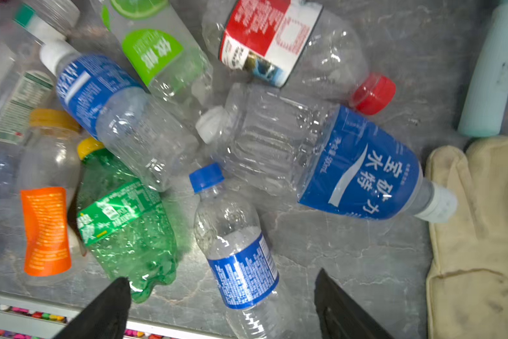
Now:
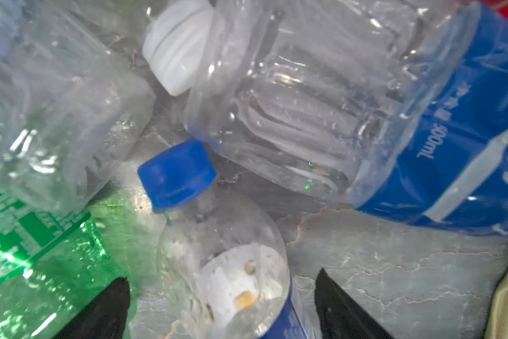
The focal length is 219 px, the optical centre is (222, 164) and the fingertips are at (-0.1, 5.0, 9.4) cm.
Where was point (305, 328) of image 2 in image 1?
[270, 264]
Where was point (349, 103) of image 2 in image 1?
[286, 146]
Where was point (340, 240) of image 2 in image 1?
[304, 231]
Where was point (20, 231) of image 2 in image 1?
[137, 199]
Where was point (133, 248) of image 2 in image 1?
[179, 227]
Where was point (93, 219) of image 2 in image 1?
[162, 205]
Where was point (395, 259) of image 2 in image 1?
[343, 248]
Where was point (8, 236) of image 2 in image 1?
[133, 201]
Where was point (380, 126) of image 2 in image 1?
[305, 158]
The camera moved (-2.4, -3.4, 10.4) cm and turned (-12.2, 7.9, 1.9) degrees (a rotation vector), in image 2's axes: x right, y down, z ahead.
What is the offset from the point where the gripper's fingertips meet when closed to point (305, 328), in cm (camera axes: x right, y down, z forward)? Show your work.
Match in image 1: (270, 264)
Lens distortion: small
Corrected for the turn = (270, 264) rotated by (12.2, -7.9, -1.9) degrees = (239, 209)
Parallax in y = 209 - 328 = -119 px
Pixels from centre = 209 - 164 = 45 px
Depth = (focal length · move down - pixels from centre · move ahead) / parallax = (219 · (-3.4) - 45 · 10.4) / (-119) = (-744.6 - 468) / (-119) = -1212.6 / (-119) = 10.2 cm
Right of the camera ≈ 3.9 cm
Down from the camera ≈ 7.2 cm
Offset = (right, down, depth) - fingertips = (3.9, 7.2, 10.2) - (-0.1, 5.0, 9.4) = (4.0, 2.2, 0.8) cm
Between the fingers? no
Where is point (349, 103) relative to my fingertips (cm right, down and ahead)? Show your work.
Match in image 1: (286, 146)
Lens distortion: small
Corrected for the turn = (286, 146) rotated by (12.2, -7.9, -1.9) degrees = (255, 97)
Parallax in x = 255 - 349 = -94 px
Pixels from centre = 255 - 222 = 33 px
Depth = (focal length · move right - pixels from centre · move ahead) / parallax = (219 · (-2.4) - 33 · 10.4) / (-94) = (-525.6 - 343.2) / (-94) = -868.8 / (-94) = 9.2 cm
Right of the camera ≈ 5.4 cm
Down from the camera ≈ -2.4 cm
Offset = (right, down, depth) - fingertips = (5.4, -2.4, 9.2) - (-0.1, 5.0, 9.4) = (5.5, -7.4, -0.2) cm
Between the fingers? no
